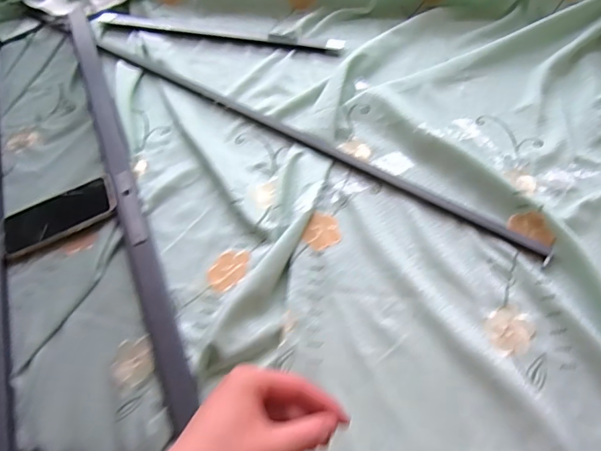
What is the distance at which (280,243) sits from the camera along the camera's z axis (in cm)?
55.2

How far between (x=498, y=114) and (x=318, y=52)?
0.352 metres

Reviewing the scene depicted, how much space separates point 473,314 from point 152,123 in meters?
0.605

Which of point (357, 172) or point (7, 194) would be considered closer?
point (357, 172)

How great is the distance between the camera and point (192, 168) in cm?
69.0

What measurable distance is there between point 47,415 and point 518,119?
752 millimetres

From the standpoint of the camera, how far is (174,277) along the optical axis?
0.589 metres

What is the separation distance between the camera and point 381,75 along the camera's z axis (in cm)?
73.5

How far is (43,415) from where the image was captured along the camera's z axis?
51.1cm

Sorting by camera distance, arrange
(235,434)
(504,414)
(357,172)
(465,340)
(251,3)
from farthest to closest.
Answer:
1. (251,3)
2. (357,172)
3. (465,340)
4. (504,414)
5. (235,434)

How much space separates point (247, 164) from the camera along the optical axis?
0.679 metres

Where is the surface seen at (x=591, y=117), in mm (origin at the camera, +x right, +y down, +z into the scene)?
(444, -164, 609)

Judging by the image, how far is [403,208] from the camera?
23.19 inches

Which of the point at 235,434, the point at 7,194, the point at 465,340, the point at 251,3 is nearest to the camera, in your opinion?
the point at 235,434

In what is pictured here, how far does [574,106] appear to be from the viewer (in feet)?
2.076

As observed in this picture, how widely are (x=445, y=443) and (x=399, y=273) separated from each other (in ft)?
0.651

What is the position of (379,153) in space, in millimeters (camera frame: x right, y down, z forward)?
(124, -113, 658)

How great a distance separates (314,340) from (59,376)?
0.306 m

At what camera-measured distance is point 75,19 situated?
3.025ft

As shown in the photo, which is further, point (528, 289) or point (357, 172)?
point (357, 172)

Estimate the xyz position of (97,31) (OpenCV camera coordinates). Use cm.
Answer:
(-40.9, -39.5, 91.2)

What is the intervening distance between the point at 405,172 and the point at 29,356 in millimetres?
547

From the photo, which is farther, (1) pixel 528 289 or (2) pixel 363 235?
(2) pixel 363 235
